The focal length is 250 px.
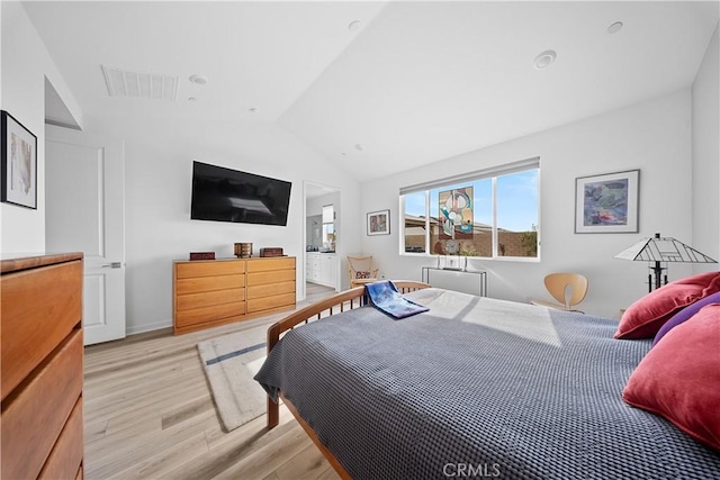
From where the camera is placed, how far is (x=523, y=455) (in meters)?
0.60

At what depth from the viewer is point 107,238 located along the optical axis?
2672 mm

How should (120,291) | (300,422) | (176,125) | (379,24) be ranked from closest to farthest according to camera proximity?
1. (300,422)
2. (379,24)
3. (120,291)
4. (176,125)

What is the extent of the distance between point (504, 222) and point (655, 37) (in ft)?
6.95

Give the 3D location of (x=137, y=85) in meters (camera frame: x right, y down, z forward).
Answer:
(-2.20, -1.53, 2.48)

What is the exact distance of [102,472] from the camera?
125 centimetres

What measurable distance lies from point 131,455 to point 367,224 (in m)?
4.60

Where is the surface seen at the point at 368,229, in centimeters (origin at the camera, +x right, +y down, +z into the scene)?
(18, -22, 544)

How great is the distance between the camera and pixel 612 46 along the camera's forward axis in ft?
6.61

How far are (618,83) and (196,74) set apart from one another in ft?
13.1

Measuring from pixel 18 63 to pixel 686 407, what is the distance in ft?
11.0

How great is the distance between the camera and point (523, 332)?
142cm

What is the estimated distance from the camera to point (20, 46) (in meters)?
1.55

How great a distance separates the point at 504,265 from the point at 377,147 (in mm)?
2652

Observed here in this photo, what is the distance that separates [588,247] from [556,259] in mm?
327

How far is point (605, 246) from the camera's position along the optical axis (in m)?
2.67

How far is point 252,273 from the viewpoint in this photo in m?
3.58

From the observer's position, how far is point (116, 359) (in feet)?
7.65

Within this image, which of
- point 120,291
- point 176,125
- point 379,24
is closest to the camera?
point 379,24

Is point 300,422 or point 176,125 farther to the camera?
point 176,125

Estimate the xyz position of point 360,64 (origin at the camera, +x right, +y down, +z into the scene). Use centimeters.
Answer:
(1, -189, 270)

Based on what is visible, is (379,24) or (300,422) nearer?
(300,422)

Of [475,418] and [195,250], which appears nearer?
[475,418]
